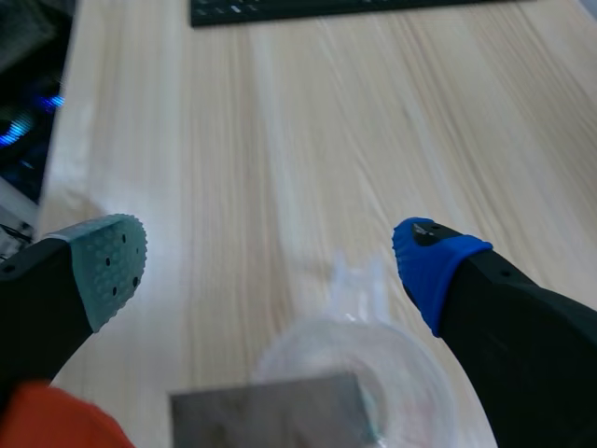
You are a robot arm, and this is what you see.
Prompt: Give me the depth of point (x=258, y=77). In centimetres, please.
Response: 38.6cm

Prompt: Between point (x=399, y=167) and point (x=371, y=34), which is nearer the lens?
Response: point (x=399, y=167)

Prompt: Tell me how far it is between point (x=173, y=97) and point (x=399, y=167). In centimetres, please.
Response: 24.0cm

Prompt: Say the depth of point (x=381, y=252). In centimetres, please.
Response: 29.3cm

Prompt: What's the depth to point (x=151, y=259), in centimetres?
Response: 29.4cm

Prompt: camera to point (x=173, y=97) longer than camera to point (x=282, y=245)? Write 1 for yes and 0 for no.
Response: 1

